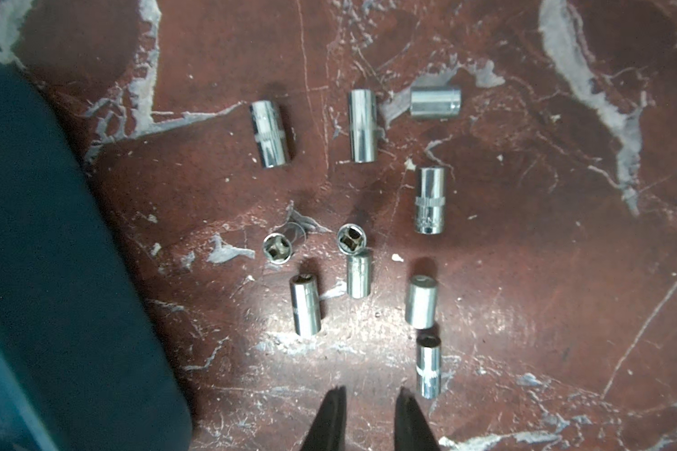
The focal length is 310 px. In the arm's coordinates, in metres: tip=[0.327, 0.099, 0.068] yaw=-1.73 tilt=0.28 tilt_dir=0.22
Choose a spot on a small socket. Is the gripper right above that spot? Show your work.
Small socket: at (352, 236)
Going straight down, the gripper lands at: (381, 314)
Error right in the image ~ -0.012 m
Error up in the image ~ 0.042 m
Image right, in the arm's axes = (cos(yaw), sin(yaw)) = (cos(-1.73), sin(-1.73)) = (-0.159, -0.987)
Image up, in the arm's axes = (-sin(yaw), cos(yaw)) = (0.987, -0.159)
Move = error right * image right + error up * image up = -0.012 * (-0.159, -0.987) + 0.042 * (0.987, -0.159) = (0.043, 0.005) m
Target = tip + move = (0.327, 0.099) + (0.043, 0.005) = (0.370, 0.104) m
Distance to move = sqrt(0.043**2 + 0.005**2) = 0.043 m
Lined up (within 0.02 m)? 0.043 >= 0.02, so no
